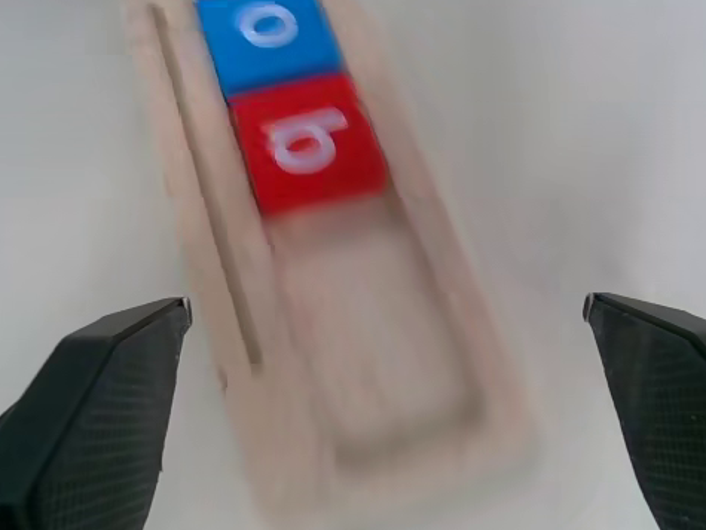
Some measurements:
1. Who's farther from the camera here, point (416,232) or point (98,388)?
point (416,232)
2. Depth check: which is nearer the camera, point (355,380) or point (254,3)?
point (355,380)
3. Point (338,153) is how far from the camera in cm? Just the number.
13.7
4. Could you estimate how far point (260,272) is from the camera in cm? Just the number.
13.2
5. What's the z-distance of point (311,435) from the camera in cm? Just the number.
12.2
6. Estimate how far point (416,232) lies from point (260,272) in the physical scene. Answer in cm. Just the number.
3.9
